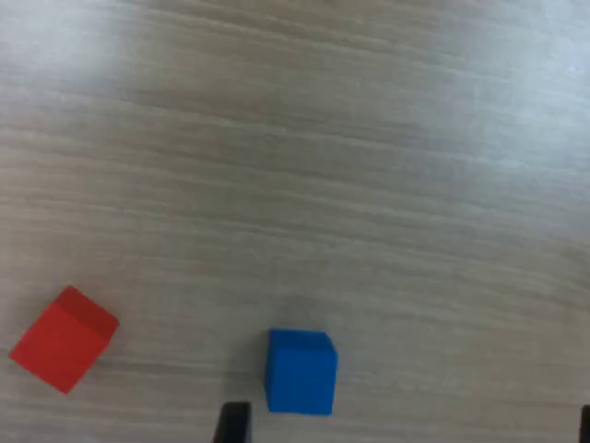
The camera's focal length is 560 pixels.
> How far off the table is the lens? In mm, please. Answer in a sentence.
It's 234 mm up.
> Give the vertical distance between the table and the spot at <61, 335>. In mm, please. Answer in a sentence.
It's 26 mm up.
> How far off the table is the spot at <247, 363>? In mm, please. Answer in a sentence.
It's 0 mm up.
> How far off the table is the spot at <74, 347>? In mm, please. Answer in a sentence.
It's 26 mm up.
